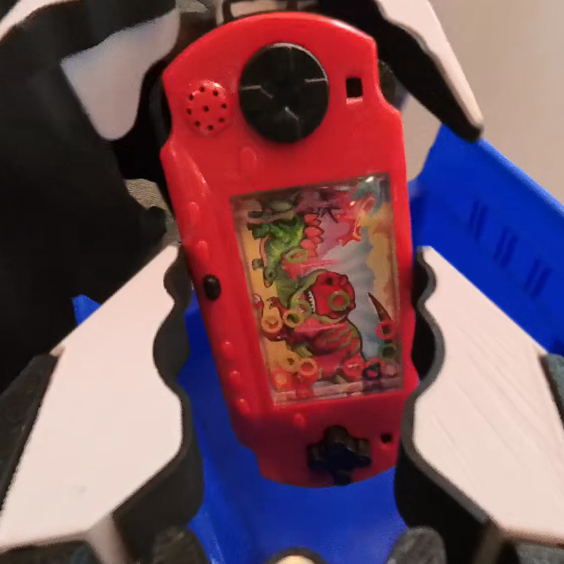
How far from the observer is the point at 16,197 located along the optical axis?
0.862 ft

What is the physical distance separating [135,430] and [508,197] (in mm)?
207

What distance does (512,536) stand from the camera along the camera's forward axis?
59mm

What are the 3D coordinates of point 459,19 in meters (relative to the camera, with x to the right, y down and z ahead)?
(0.177, -0.259, 0.454)

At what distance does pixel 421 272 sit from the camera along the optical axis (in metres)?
0.123

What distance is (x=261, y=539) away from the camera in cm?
24.0

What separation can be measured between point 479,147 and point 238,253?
158 millimetres

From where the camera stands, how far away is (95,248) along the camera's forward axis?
0.320 m

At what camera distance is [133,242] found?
353mm

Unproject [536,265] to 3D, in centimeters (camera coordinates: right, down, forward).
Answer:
(12.5, -0.8, 22.0)

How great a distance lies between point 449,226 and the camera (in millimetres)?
274

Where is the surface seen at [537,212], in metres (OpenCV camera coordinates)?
(0.118, -0.032, 0.206)

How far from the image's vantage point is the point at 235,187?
0.125 m

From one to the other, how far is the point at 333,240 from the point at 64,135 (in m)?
0.227

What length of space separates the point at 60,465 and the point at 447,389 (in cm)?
6.4

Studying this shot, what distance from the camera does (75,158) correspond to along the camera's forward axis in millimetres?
295
